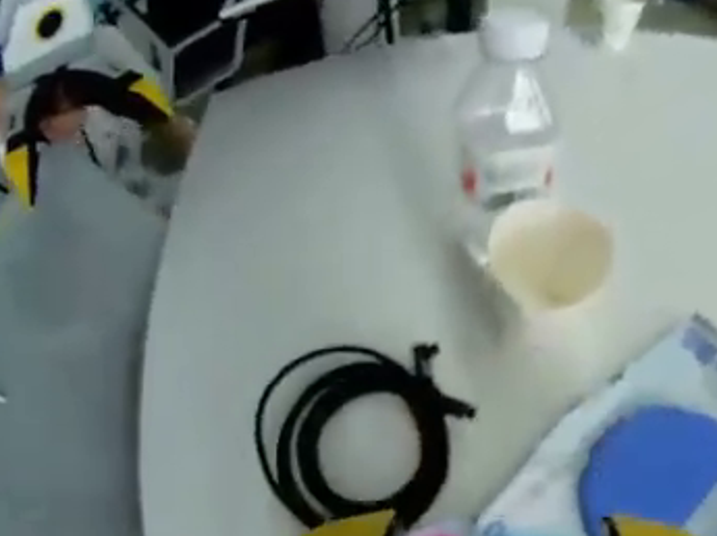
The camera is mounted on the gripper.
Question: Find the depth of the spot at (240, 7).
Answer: 0.43 meters.

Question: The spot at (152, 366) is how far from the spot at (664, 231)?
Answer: 0.43 meters.

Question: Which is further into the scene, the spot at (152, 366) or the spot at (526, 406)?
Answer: The spot at (152, 366).

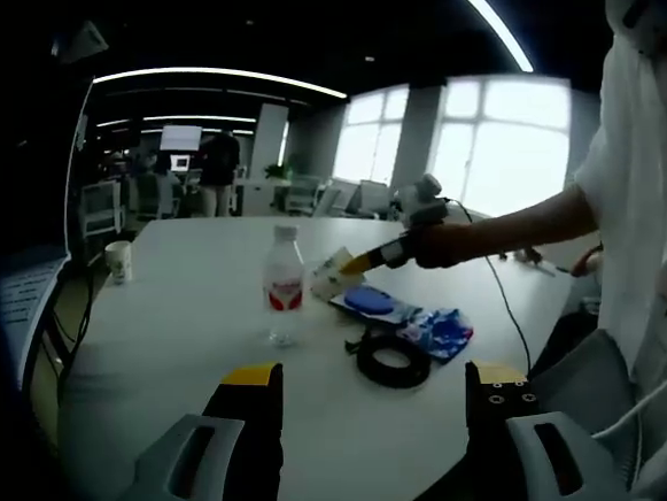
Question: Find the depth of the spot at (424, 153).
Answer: 2.88 meters.

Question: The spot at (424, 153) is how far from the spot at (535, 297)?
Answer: 2.72 meters.

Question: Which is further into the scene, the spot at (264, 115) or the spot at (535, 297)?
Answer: The spot at (264, 115).

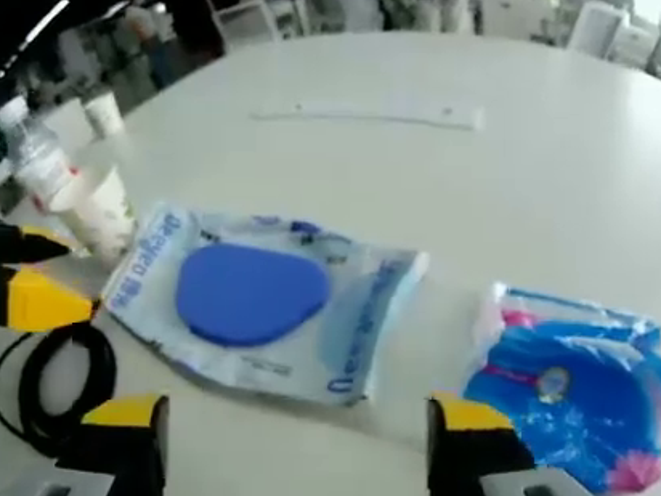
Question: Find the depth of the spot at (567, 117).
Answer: 0.34 meters.

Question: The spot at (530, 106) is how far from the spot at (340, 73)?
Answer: 0.32 meters.

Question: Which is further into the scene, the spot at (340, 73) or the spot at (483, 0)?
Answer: The spot at (483, 0).

